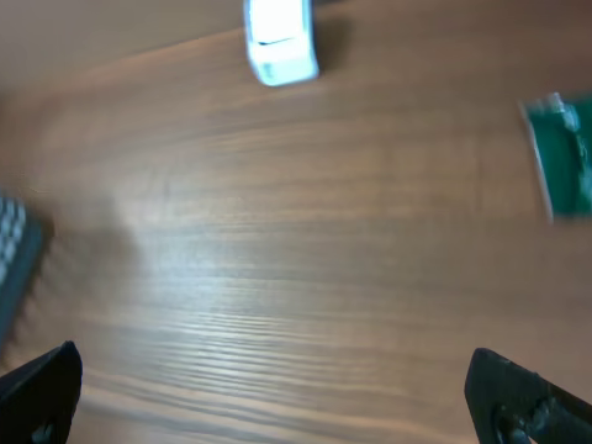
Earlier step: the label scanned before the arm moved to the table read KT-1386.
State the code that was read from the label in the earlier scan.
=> KT-1386
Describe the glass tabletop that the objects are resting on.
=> The surface isn't glass; it looks like brown wood with a visible grain.
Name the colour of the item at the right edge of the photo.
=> Dark green
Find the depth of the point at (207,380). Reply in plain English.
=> 48.3 centimeters, roughly.
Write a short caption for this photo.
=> Blurry gripper view of a mostly clear tabletop
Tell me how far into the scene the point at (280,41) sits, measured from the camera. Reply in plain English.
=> It's about 57.2 centimeters away.
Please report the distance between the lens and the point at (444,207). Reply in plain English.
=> Its depth is about 47.2 centimeters.
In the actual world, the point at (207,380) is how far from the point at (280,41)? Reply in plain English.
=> That's roughly 47.0 centimeters.
